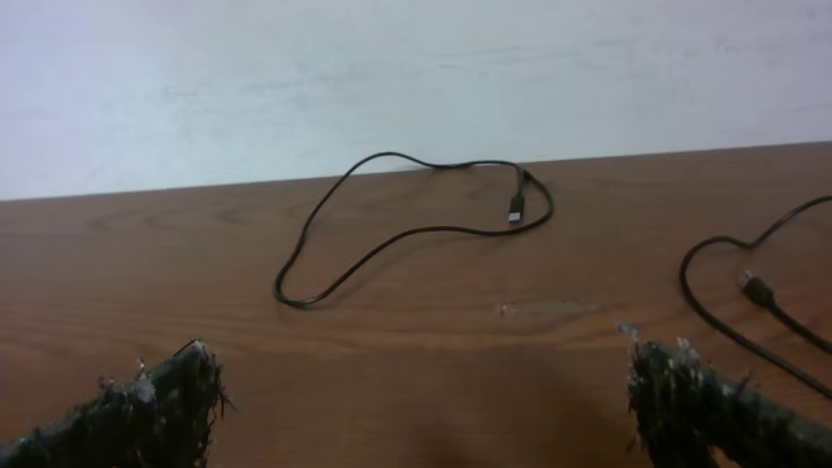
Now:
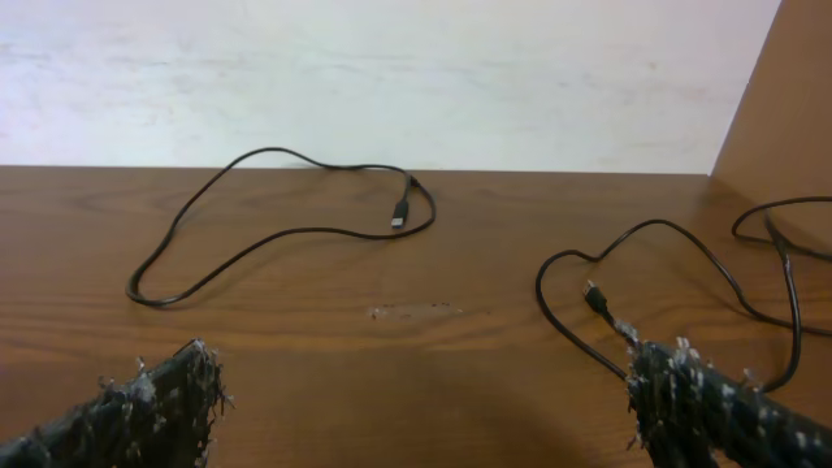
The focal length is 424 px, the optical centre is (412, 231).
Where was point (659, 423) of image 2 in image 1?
on the gripper
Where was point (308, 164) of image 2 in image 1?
[418, 165]
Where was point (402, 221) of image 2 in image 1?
[519, 216]
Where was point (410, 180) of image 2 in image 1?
[522, 173]
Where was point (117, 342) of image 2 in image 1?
[271, 339]
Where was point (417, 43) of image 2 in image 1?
[523, 32]
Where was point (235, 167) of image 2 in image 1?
[353, 173]
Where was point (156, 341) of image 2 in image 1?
[303, 338]
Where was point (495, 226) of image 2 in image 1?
[622, 216]
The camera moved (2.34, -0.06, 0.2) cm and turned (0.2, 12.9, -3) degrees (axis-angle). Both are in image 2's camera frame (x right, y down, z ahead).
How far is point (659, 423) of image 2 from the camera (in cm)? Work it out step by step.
In image 1: it moves with the camera, so can't triangulate
Estimated depth ≈ 8.0 cm
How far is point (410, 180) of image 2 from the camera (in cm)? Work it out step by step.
In image 1: (522, 173)
Lens distortion: small
Without the rotation = (522, 173) rotated by (-0.2, -12.9, 3) degrees = (427, 180)
Shift in x = 427 − 410 = 17 px
Pixels from centre = 427 − 412 = 15 px
Depth = (focal length × move right − pixels from centre × move ahead) ÷ shift = (424 × 2.34 − 15 × 0.2) ÷ 17 = (992.16 − 3) ÷ 17 = 989.16 ÷ 17 = 58.2 cm
